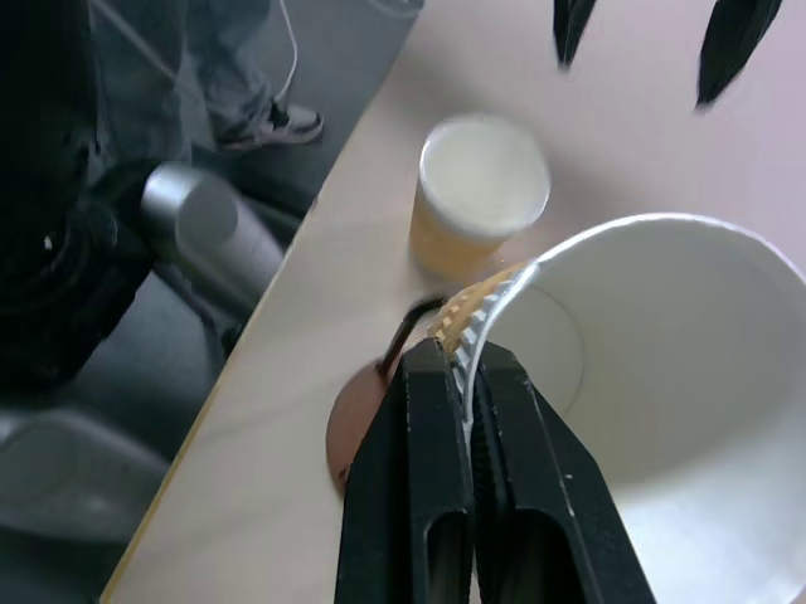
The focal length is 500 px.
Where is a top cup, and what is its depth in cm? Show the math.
Pixel: (482, 183)
Edges: (471, 274), (493, 116)
Size in pixels = √((493 − 471)² + (274 − 116)²) = 160 px
True size ≈ 9.6 cm
Distance from the camera = focal length × true size / size in pixels = 500 × 9.6 / 160 = 30.0 cm
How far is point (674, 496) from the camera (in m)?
0.118
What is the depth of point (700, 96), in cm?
19.9
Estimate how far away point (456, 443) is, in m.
0.063
